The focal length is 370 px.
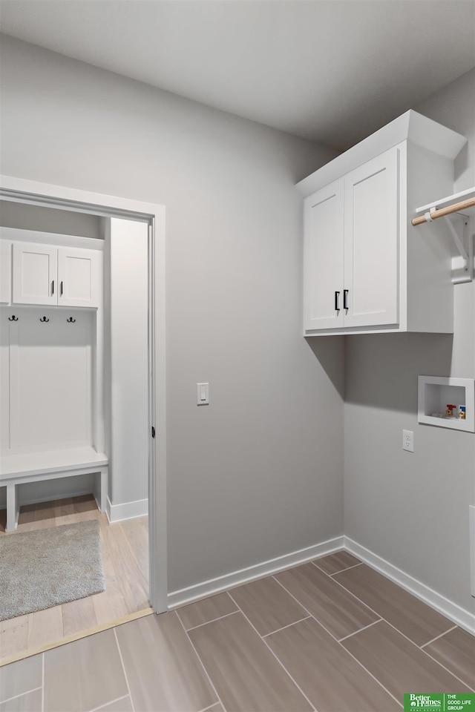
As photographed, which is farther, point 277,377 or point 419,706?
point 277,377

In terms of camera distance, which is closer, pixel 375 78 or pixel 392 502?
pixel 375 78

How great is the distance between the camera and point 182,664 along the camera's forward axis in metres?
1.61

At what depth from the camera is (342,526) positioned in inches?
102

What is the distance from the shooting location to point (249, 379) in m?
2.21

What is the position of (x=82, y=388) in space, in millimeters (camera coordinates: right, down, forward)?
(-1451, 303, 3508)

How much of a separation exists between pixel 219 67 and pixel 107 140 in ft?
2.10

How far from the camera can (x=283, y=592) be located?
2.09 m

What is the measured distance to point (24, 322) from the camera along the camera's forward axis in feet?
10.8

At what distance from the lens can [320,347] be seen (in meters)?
2.48

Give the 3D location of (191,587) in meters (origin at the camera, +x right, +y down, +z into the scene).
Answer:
(-0.25, 1.26, 2.03)

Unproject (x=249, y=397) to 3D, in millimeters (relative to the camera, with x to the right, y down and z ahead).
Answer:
(72, 244, 2215)

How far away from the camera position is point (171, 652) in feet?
5.49

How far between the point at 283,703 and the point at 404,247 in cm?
195

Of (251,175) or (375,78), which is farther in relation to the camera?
(251,175)

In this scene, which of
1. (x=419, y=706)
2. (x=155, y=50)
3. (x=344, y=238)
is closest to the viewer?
(x=419, y=706)

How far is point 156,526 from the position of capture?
195 cm

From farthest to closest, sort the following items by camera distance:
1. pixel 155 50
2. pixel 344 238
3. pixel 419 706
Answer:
pixel 344 238 → pixel 155 50 → pixel 419 706

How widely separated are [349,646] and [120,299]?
2.66 meters

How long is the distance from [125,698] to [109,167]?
7.47ft

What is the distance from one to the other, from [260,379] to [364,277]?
0.82 meters

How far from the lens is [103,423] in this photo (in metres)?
3.38

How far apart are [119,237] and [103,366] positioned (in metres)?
1.13
